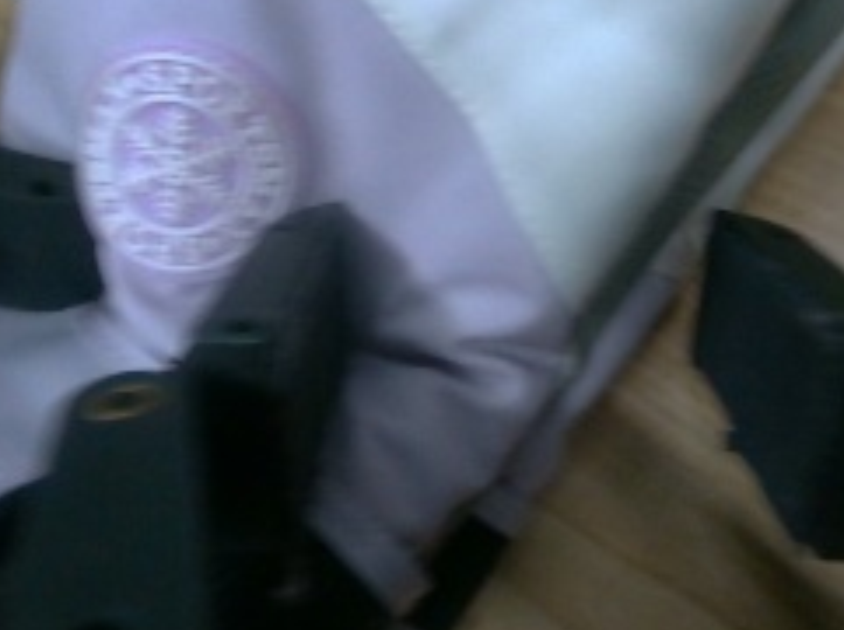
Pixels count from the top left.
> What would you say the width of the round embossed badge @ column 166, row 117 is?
Just about 2.5cm.
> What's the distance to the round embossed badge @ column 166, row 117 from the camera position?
The round embossed badge @ column 166, row 117 sits about 8.7cm away.
